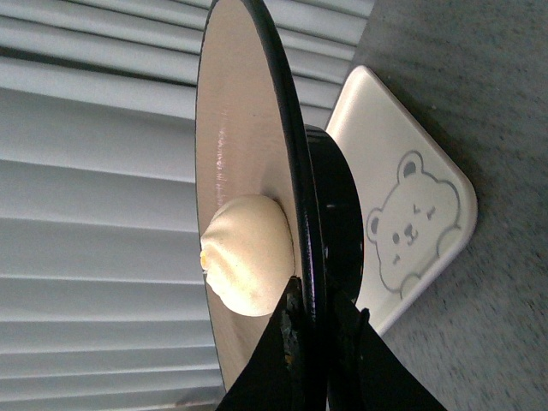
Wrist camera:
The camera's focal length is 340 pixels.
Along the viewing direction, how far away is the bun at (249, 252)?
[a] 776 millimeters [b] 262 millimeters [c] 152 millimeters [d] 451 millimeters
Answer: c
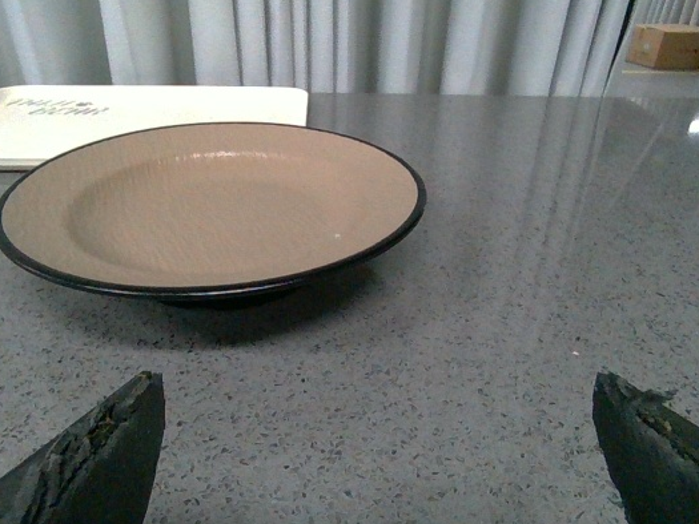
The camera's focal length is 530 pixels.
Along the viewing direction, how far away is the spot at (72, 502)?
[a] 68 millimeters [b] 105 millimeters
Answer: a
